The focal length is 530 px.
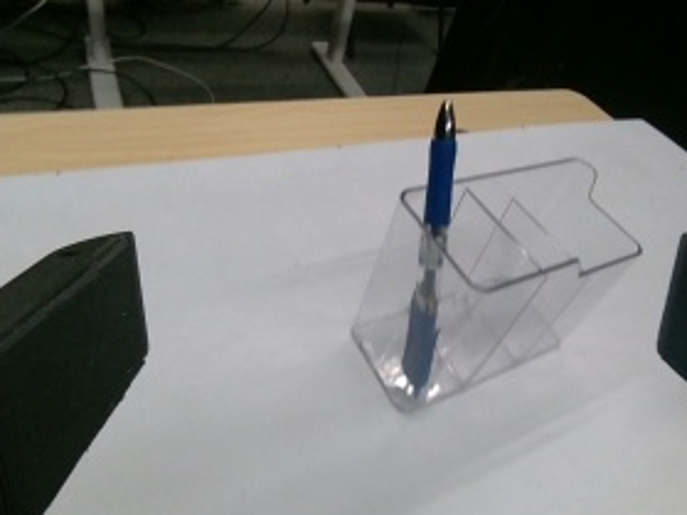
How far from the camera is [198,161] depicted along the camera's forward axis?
1.226ft

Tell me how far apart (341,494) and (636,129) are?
51.8 cm

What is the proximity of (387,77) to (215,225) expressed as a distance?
5.411 feet

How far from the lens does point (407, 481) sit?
24.9 centimetres

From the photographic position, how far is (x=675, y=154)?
21.44 inches

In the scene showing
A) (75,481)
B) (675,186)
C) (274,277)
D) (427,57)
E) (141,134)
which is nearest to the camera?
(75,481)

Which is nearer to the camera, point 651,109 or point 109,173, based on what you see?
point 109,173

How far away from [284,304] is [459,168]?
0.207 m

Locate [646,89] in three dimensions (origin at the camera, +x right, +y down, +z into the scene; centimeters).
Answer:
(67.5, -37.3, 114.6)

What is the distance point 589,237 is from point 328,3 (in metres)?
2.194

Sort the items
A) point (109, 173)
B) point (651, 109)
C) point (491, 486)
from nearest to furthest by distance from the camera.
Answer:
point (491, 486) < point (109, 173) < point (651, 109)

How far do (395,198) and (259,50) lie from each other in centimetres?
158.7

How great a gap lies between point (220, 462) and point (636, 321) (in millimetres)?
290

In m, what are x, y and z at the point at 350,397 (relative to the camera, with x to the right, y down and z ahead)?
(0.004, 0.071, 0.273)

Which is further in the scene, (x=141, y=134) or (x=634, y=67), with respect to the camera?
(x=634, y=67)

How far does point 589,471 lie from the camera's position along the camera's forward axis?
0.898ft

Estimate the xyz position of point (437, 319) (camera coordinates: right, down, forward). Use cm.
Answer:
(4.1, 2.7, 23.2)

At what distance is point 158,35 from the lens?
68.01 inches

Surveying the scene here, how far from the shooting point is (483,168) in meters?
0.443

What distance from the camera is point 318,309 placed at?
1.013 ft

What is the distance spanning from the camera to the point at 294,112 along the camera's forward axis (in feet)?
1.563

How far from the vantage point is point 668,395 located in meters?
0.322

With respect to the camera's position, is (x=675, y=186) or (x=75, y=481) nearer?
(x=75, y=481)
